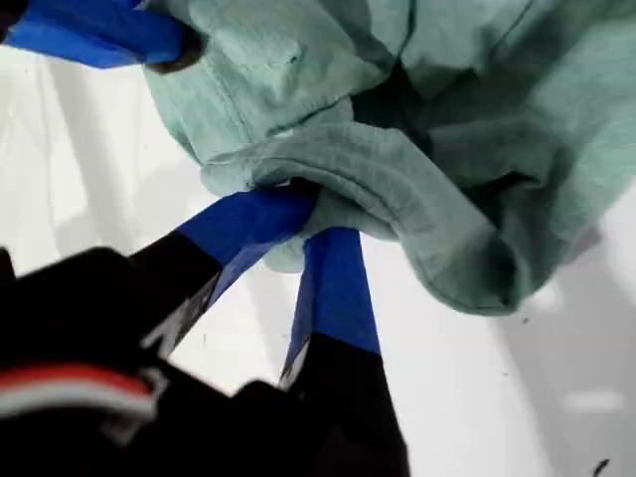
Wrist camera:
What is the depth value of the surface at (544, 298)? 212 mm
